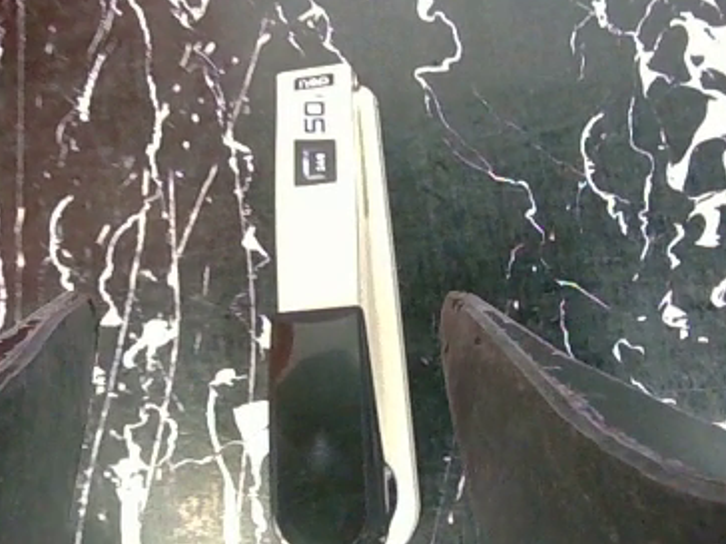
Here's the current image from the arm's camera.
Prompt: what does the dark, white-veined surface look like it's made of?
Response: polished marble or something like it

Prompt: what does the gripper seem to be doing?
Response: lining up to grab the stapler

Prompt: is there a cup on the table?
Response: no, there isn't one

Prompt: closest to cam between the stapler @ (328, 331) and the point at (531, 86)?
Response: stapler @ (328, 331)

